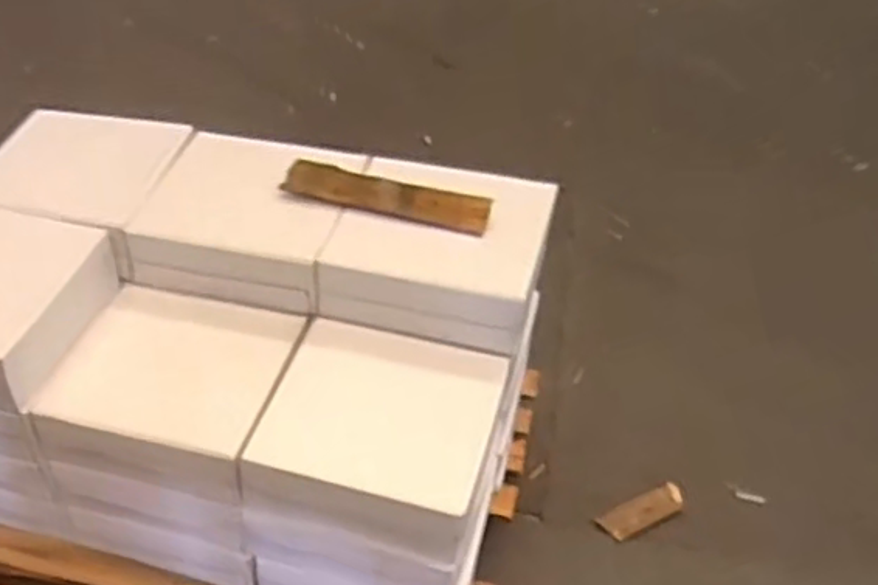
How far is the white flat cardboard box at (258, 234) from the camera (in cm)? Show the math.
Opposite edges: (131, 278), (364, 159)
Real size ≈ 43.5 cm
Size in pixels = √((364 − 131)² + (278 − 159)²) = 262 px
Focal length ≈ 880 px
Depth = focal length × real size ÷ size in pixels = 880 × 43.5 ÷ 262 = 146.1 cm
